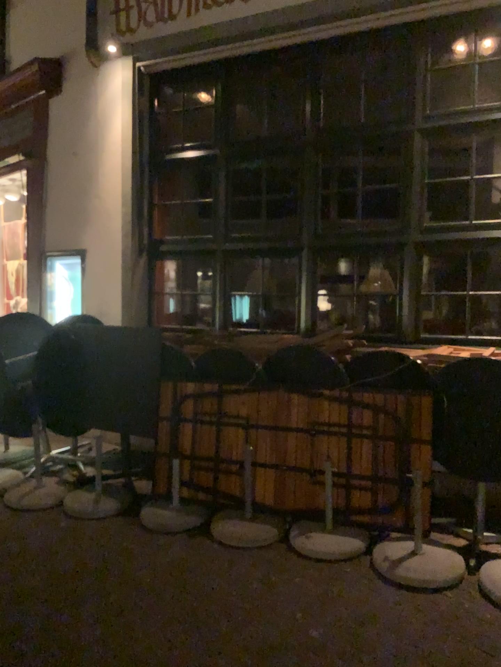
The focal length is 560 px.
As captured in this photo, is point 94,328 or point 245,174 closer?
point 94,328

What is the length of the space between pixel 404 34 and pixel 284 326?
2.36 metres

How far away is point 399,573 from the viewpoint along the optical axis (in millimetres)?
2777

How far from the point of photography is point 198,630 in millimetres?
2416

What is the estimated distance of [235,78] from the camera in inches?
188

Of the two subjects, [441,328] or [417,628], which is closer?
[417,628]

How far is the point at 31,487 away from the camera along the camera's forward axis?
392cm

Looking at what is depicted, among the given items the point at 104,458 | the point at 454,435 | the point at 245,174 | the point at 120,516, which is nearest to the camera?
the point at 454,435

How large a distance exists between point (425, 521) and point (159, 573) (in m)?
1.48

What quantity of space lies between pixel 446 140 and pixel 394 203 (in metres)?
0.56

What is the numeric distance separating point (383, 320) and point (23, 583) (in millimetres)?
3186

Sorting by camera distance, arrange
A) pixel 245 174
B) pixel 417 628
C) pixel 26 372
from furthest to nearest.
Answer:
pixel 245 174
pixel 26 372
pixel 417 628

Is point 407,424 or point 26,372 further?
point 26,372

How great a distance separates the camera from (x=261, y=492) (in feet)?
11.4

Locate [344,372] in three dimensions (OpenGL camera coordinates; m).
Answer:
(0.57, -0.28, -3.38)

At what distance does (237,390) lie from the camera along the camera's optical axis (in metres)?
3.58

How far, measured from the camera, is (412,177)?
4.14 metres

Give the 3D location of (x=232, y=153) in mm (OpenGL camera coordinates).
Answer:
(-147, 1477, -4797)

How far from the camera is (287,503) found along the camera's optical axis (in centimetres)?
341

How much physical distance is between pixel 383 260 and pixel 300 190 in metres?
0.89

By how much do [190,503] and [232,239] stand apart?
2262 millimetres

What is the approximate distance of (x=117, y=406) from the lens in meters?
4.12

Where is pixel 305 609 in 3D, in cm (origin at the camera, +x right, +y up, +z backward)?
(25, -129, -256)
